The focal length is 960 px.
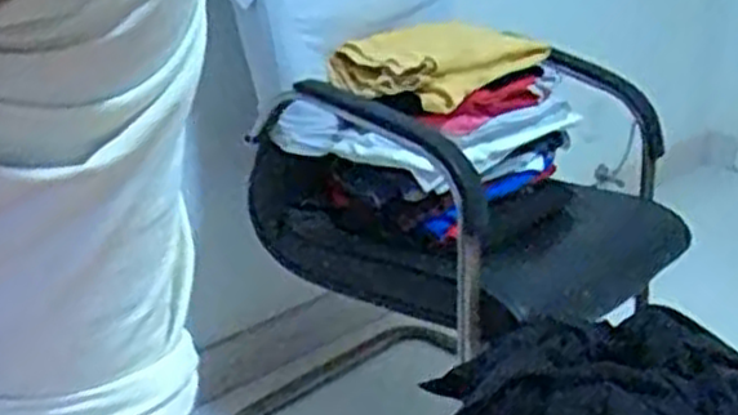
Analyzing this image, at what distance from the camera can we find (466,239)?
1.202m

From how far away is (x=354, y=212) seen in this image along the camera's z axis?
140.5 centimetres

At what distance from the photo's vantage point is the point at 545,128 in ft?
4.824

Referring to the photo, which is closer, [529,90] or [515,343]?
[515,343]

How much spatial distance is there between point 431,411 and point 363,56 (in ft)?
1.733

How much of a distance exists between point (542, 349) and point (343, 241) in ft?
2.179

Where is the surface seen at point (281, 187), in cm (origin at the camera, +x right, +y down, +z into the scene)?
(-13.2, -3.0, 146.1)

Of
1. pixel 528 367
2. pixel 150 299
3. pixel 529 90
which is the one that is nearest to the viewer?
pixel 150 299

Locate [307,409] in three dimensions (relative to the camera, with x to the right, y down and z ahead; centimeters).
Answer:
(-9.2, 30.4, 145.0)

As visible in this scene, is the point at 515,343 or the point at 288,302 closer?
the point at 515,343

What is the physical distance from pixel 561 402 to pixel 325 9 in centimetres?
96.8

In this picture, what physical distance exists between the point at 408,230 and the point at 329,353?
0.230 meters

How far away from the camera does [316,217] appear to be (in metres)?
1.438

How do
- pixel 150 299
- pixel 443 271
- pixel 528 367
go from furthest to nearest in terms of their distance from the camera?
1. pixel 443 271
2. pixel 528 367
3. pixel 150 299

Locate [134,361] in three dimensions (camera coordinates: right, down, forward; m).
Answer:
(-0.084, 0.056, 0.349)

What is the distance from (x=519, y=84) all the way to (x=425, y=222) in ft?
0.864

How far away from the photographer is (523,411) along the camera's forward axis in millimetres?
745

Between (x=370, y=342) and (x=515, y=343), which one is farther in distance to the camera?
(x=370, y=342)

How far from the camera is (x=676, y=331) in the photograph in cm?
77.5

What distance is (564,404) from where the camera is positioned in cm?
72.4

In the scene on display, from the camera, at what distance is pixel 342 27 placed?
1.527 metres

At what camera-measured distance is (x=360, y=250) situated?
139.3cm

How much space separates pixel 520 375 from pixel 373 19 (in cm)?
89.3
